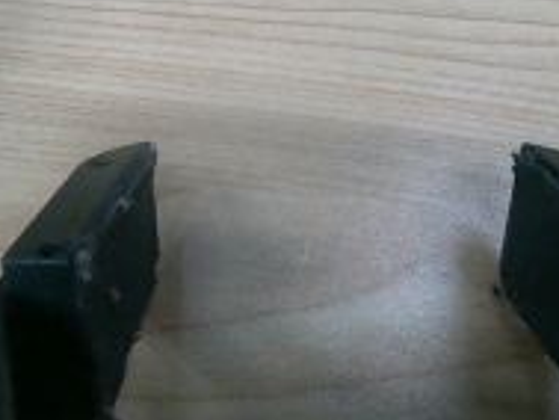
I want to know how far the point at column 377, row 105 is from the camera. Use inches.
4.9 inches
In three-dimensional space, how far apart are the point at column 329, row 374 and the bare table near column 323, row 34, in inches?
2.7 inches
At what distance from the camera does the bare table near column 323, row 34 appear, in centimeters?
13.2 centimeters
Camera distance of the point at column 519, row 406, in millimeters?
101 millimeters
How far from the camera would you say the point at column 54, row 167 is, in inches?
4.6 inches
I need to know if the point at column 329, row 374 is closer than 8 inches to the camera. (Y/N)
Y
